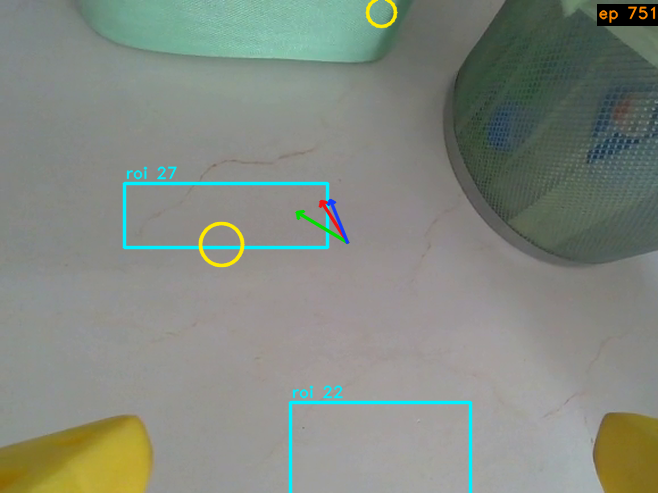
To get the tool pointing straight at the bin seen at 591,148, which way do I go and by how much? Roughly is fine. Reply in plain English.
Relative to where the gripper currently aims, the bin seen at 591,148 lies 12 cm right and 3 cm up.

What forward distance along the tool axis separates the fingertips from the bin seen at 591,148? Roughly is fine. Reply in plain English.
The approach-axis offset between the TCP and the bin seen at 591,148 is 18 cm.

